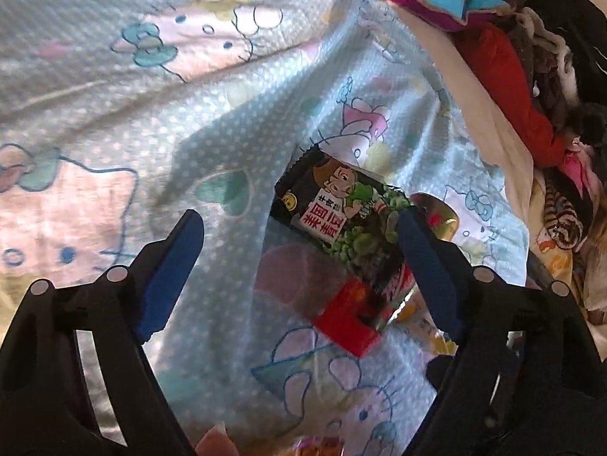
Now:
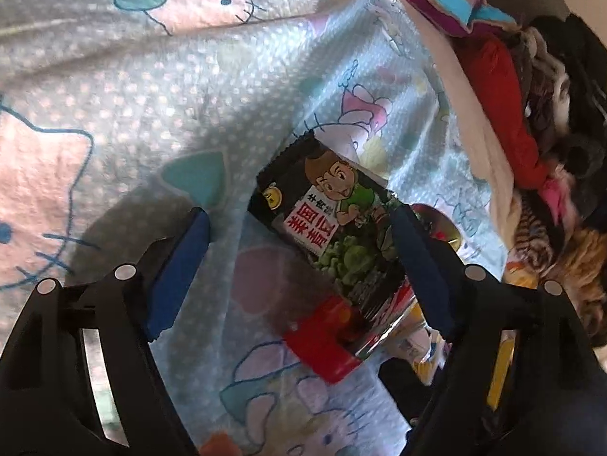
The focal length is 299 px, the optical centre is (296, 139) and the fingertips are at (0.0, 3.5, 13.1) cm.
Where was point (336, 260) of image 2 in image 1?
[346, 246]
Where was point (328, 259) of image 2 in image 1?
[340, 246]
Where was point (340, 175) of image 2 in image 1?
[342, 177]
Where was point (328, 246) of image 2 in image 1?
[339, 236]
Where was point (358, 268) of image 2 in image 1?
[366, 251]
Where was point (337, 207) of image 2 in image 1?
[343, 204]
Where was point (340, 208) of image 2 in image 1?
[346, 204]
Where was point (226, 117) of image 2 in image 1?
[242, 143]
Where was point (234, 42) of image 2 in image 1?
[239, 81]
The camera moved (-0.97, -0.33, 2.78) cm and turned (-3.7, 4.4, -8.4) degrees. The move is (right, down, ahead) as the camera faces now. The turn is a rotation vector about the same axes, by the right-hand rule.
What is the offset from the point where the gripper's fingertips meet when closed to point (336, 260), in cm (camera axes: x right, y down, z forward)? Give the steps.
Same point in image 1: (346, 246)
Lens distortion: small
Without the rotation = (346, 246) rotated by (3.7, -4.4, 8.4) degrees = (308, 228)
Parallax in y = 228 - 260 = -32 px
Pixels from centre = 228 - 139 = 89 px
Depth = (focal length * move down - pixels from centre * move ahead) / parallax = (299 * (-0.33) - 89 * 2.78) / (-32) = (-98.67 - 247.42) / (-32) = -346.09 / (-32) = 10.8 cm
Right of the camera ≈ 1.5 cm
Down from the camera ≈ 4.7 cm
Offset = (right, down, depth) - fingertips = (1.5, 4.7, 10.8) - (0.0, 3.5, 13.1) = (1.5, 1.2, -2.3) cm
Between the fingers? maybe
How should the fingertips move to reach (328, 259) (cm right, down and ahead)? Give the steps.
Same point in image 1: (340, 246)
Lens distortion: small
Without the rotation = (340, 246) rotated by (3.7, -4.4, 8.4) degrees = (302, 228)
Parallax in y = 228 - 259 = -31 px
Pixels from centre = 228 - 139 = 89 px
Depth = (focal length * move down - pixels from centre * move ahead) / parallax = (299 * (-0.33) - 89 * 2.78) / (-31) = (-98.67 - 247.42) / (-31) = -346.09 / (-31) = 11.2 cm
Right of the camera ≈ 1.3 cm
Down from the camera ≈ 4.8 cm
Offset = (right, down, depth) - fingertips = (1.3, 4.8, 11.2) - (0.0, 3.5, 13.1) = (1.3, 1.3, -1.9) cm
Between the fingers? yes
